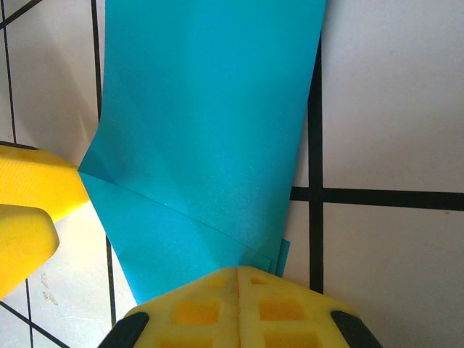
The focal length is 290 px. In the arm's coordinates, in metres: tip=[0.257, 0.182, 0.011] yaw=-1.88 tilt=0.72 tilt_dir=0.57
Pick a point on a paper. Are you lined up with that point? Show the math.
Paper: pixel (208, 77)
Going straight down, the gripper lands at: (242, 280)
Offset right in the image ≈ -0.009 m
Offset up in the image ≈ 0.068 m
Image right, in the arm's axes = (cos(yaw), sin(yaw)) = (cos(-1.88), sin(-1.88)) = (-0.304, -0.953)
Image up, in the arm's axes = (-sin(yaw), cos(yaw)) = (0.953, -0.304)
Move = offset right * image right + offset up * image up = -0.009 * (-0.304, -0.953) + 0.068 * (0.953, -0.304) = (0.068, -0.012) m
Target = tip + move = (0.257, 0.182) + (0.068, -0.012) = (0.325, 0.170) m
Distance to move = sqrt(0.068^2 + (-0.012)^2) = 0.069 m
Lined up (within 0.02 m)? 0.069 >= 0.02, so no
